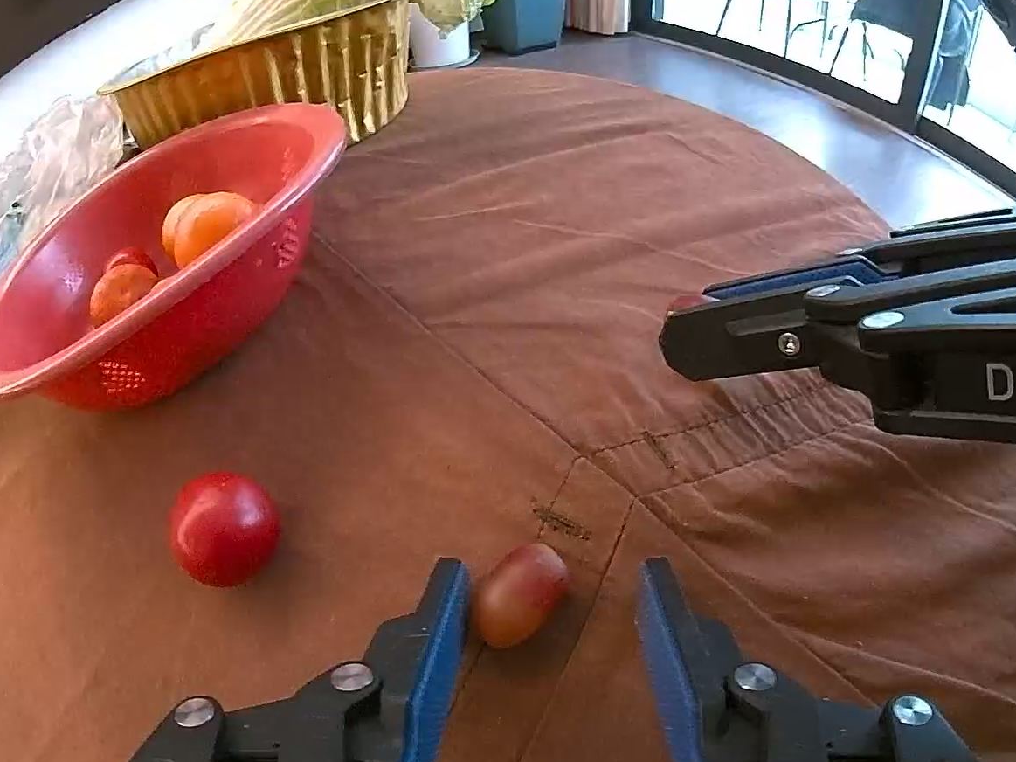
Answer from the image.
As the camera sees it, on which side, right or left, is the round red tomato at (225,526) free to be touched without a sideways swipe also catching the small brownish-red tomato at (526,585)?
left

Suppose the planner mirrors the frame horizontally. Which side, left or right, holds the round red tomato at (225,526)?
right

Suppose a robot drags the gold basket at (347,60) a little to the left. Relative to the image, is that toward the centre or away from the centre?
away from the centre

